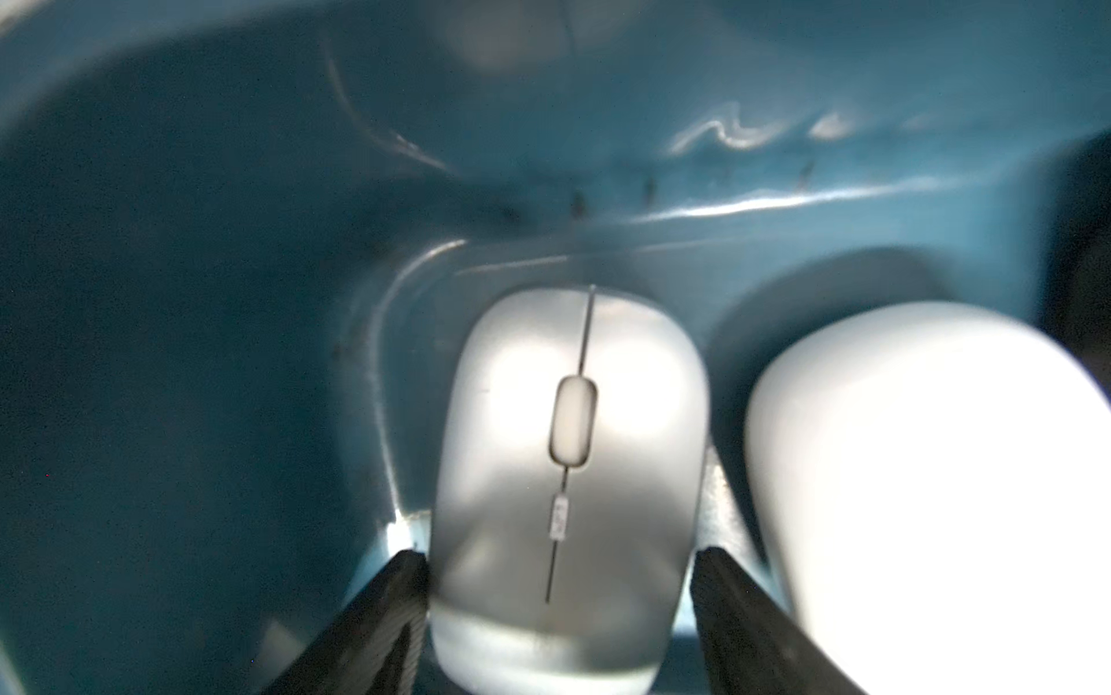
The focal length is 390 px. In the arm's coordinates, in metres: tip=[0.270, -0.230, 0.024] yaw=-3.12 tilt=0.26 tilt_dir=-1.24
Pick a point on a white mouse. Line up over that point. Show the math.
White mouse: pixel (569, 483)
Where the gripper would land: (553, 567)
Error right in the picture ~ 0.005 m
Error up in the picture ~ 0.028 m
Picture right, in the arm's axes = (cos(yaw), sin(yaw)) = (cos(-3.12), sin(-3.12)) = (-1.000, -0.022)
Picture up, in the arm's axes = (-sin(yaw), cos(yaw)) = (0.022, -1.000)
Move = error right * picture right + error up * picture up = 0.005 * (-1.000, -0.022) + 0.028 * (0.022, -1.000) = (-0.004, -0.028) m
Goal = tip + move = (0.270, -0.230) + (-0.004, -0.028) = (0.266, -0.258) m
Distance to move = sqrt((-0.004)**2 + (-0.028)**2) = 0.028 m
Lined up before moving (within 0.02 m)? 0.028 >= 0.02, so no
